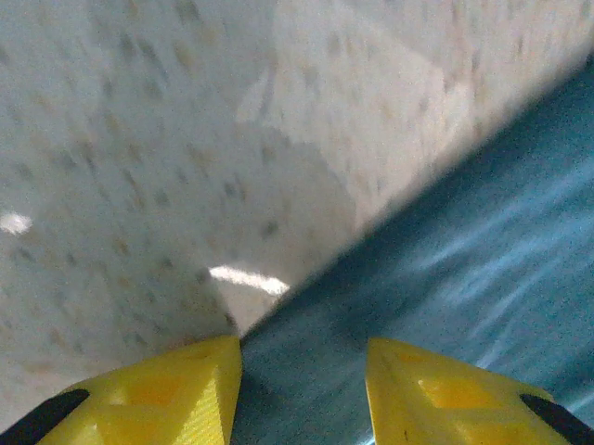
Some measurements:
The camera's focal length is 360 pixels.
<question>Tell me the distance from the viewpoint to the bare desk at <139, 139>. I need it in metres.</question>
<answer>0.065 m.</answer>
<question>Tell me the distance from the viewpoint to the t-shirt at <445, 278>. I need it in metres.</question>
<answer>0.093 m.</answer>
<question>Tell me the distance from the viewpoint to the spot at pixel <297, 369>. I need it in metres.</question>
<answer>0.095 m.</answer>
